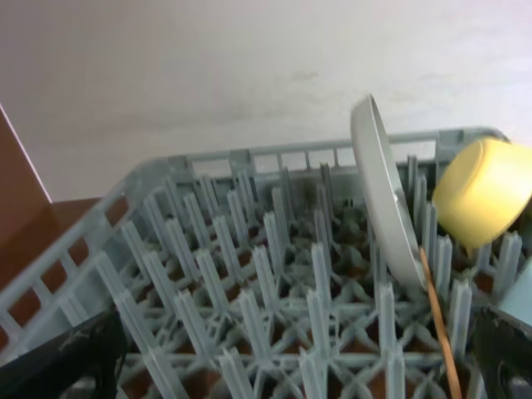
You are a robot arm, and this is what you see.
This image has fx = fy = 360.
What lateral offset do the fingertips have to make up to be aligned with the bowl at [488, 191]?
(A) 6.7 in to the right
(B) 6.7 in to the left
A
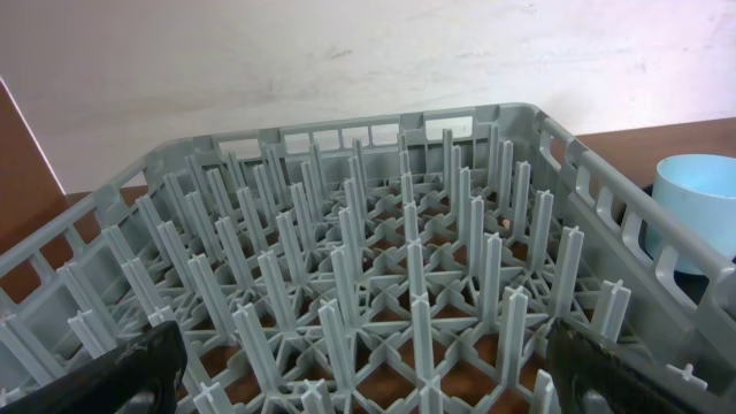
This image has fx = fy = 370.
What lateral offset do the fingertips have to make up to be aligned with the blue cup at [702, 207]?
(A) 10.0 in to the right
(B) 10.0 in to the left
A
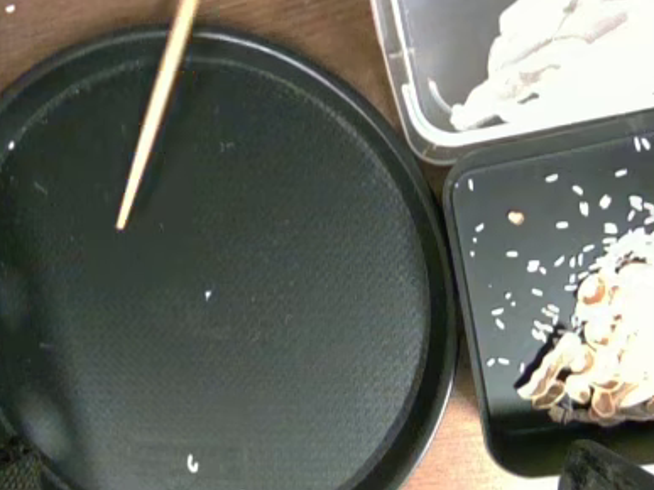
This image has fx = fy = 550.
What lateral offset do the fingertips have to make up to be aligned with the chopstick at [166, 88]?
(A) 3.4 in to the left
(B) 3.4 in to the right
A
